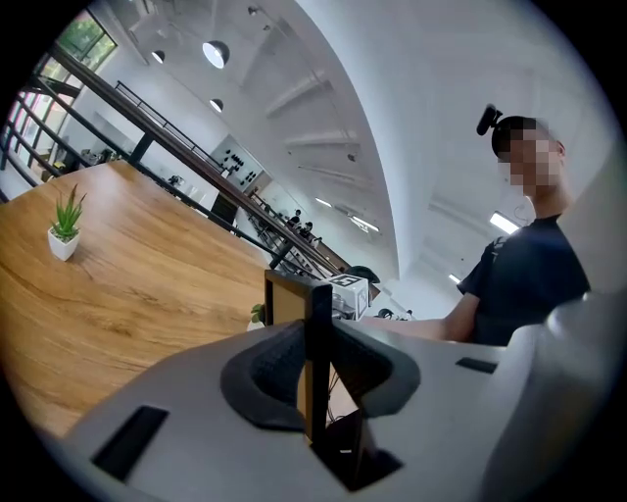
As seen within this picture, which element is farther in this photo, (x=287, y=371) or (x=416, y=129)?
(x=416, y=129)

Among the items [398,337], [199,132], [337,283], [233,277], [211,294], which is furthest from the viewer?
[199,132]

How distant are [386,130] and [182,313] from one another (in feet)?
6.165

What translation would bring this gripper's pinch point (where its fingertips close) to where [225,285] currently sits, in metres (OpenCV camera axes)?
(-0.305, 0.072, 0.335)

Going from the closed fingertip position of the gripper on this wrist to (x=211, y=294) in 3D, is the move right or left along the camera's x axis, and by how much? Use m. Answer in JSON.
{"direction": "left", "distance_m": 0.301}

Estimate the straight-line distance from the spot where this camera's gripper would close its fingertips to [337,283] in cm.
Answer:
16.9

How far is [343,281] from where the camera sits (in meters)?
0.282

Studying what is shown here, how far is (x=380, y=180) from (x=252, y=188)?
524.2cm

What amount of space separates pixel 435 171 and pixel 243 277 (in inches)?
123.92

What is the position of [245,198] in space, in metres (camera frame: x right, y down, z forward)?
(-0.452, -0.330, 0.890)

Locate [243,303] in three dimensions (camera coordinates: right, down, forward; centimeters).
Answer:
(-23.5, 18.2, 44.6)

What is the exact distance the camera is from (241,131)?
3.915 metres

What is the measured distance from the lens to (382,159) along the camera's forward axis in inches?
51.81

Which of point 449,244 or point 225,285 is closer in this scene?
point 225,285

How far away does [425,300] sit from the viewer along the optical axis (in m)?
3.957

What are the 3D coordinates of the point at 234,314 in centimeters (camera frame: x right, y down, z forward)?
(-23.0, 19.0, 37.6)

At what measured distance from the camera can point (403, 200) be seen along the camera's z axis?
6.573 feet

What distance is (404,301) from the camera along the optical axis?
14.013 ft

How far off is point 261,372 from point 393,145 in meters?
1.927

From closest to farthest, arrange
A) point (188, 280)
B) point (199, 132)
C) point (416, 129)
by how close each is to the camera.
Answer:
point (188, 280), point (416, 129), point (199, 132)

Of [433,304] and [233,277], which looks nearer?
[233,277]

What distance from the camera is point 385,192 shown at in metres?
1.713

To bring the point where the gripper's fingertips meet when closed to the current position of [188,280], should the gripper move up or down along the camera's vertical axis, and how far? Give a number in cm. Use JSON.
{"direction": "down", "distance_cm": 3.4}

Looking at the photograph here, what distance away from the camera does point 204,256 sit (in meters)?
0.464

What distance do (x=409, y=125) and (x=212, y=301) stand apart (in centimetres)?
230.4

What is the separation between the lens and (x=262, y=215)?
3.328ft

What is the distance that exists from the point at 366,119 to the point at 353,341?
1525 millimetres
